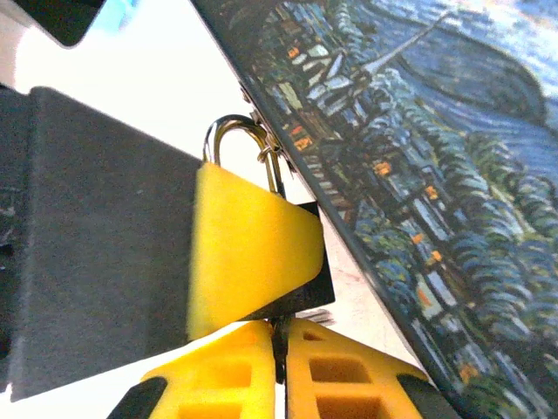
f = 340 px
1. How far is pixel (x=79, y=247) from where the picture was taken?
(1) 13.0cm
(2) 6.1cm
(2)
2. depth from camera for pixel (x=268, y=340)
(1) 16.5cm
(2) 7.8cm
(2)
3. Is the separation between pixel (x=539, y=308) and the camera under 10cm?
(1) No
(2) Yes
(2)
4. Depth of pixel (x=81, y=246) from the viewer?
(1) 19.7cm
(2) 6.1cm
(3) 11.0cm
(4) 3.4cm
(2)
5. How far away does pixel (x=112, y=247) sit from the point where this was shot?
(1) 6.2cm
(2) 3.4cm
(1)
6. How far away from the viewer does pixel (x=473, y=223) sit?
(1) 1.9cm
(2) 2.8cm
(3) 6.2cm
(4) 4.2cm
(3)
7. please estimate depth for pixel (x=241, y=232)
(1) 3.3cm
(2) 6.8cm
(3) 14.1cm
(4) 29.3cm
(2)
